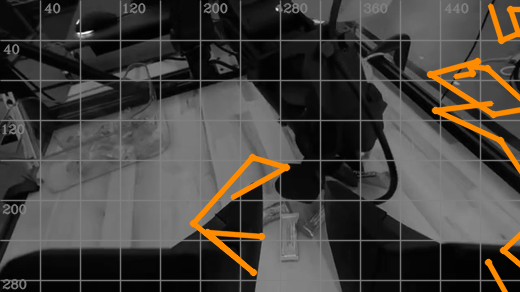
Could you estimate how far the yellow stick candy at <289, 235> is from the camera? It's roughly 34.6 cm from the lens.
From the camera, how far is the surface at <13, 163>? Estimated at 51.7 cm.
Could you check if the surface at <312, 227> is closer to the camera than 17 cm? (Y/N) N
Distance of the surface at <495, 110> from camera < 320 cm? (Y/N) Y
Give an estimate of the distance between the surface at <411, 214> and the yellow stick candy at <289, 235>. They're about 16.4 cm apart.
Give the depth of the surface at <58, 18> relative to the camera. 206.9 cm, roughly.
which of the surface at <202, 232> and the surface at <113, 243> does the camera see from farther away I'd go with the surface at <113, 243>.
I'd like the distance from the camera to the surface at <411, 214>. Around 34.8 cm.
